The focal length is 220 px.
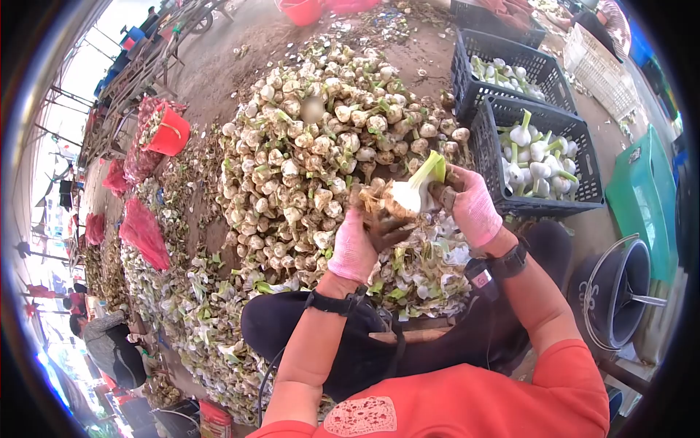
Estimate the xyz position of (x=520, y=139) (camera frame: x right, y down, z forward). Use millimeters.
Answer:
(465, -212, 462)

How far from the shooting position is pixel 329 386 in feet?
1.096

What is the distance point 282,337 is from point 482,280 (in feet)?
1.014

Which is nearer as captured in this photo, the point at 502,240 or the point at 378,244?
the point at 502,240

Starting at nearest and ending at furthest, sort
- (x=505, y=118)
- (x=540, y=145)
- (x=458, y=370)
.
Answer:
(x=458, y=370), (x=540, y=145), (x=505, y=118)

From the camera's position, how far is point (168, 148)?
2.873 ft

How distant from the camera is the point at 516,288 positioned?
246mm

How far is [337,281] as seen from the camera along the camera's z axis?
288 mm

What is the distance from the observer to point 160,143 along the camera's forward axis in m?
0.804

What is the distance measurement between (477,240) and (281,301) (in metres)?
0.308

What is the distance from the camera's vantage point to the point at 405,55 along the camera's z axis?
759mm

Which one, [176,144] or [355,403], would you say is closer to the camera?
[355,403]

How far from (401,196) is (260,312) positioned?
277 mm

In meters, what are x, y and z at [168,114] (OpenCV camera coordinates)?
(-0.967, -0.534, 0.786)

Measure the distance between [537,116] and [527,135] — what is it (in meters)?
0.107

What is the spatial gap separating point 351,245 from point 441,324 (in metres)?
0.538

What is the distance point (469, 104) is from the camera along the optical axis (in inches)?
22.59

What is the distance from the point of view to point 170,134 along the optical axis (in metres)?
0.835

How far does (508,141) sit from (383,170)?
41.6 centimetres

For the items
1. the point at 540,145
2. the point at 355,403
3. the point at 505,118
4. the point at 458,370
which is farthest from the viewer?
the point at 505,118

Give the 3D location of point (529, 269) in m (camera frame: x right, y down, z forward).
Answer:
(0.247, 0.074, 0.232)

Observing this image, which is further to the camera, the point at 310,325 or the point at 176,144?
the point at 176,144

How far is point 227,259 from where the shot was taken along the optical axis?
81.1 centimetres
